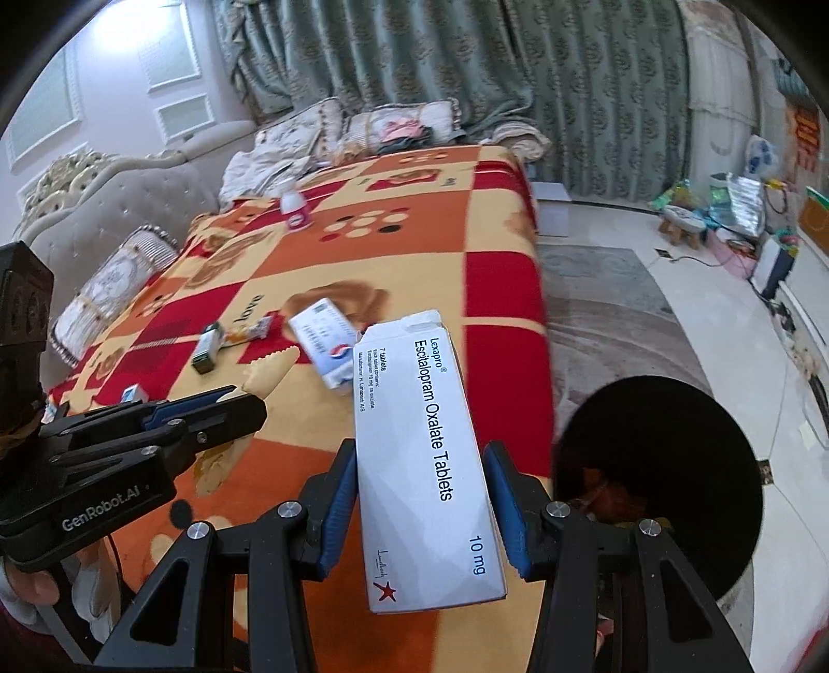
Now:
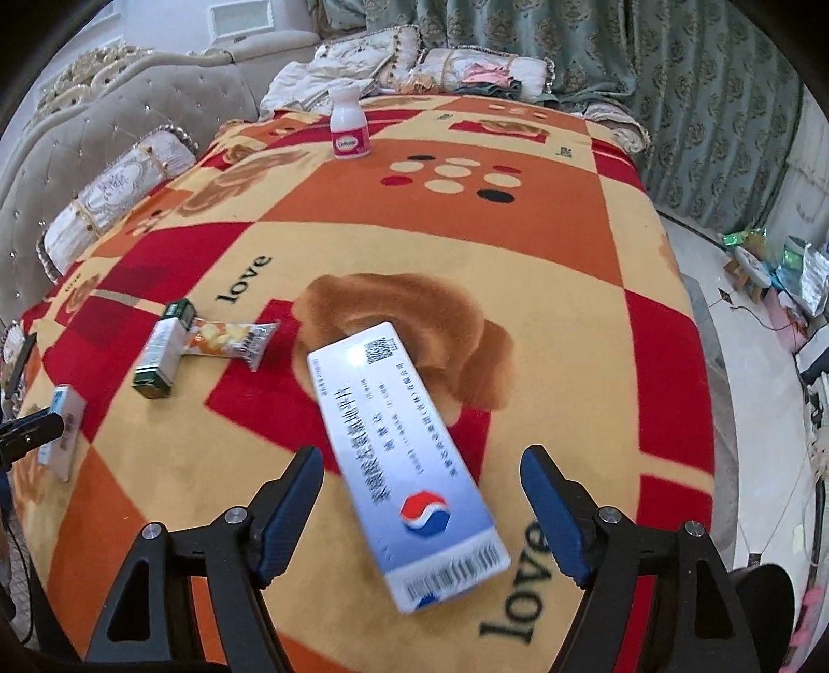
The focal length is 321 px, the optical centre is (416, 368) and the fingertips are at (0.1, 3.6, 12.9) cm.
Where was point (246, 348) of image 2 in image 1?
[259, 328]
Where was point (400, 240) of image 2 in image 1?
[332, 268]
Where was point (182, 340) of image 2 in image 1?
[219, 341]
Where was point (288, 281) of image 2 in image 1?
[274, 302]
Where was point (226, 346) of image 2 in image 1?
[247, 331]
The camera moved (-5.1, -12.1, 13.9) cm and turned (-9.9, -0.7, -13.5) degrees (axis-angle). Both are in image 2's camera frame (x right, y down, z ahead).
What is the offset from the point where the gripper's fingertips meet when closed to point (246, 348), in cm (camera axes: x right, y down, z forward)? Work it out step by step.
Same point in image 1: (259, 328)
Lens distortion: too large to triangulate
Depth by eye ≈ 15.8 cm
Right of the camera ≈ -9.3 cm
Down from the camera ≈ -1.1 cm
From the fingertips = (right, down, depth) - fingertips = (-9.3, -1.1, 15.8) - (0.1, 3.6, 12.9) = (-9.4, -4.7, 2.9) cm
Would closing now pinch that exact spot? no
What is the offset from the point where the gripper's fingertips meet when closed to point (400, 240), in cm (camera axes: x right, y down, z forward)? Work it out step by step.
Same point in image 1: (332, 268)
Lens distortion: too large to triangulate
Depth by eye ≈ 22.5 cm
Right of the camera ≈ -1.2 cm
Down from the camera ≈ -9.5 cm
From the fingertips = (right, down, depth) - fingertips = (-1.2, -9.5, 22.5) - (0.1, 3.6, 12.9) = (-1.3, -13.1, 9.6) cm
Would closing now pinch that exact spot? no
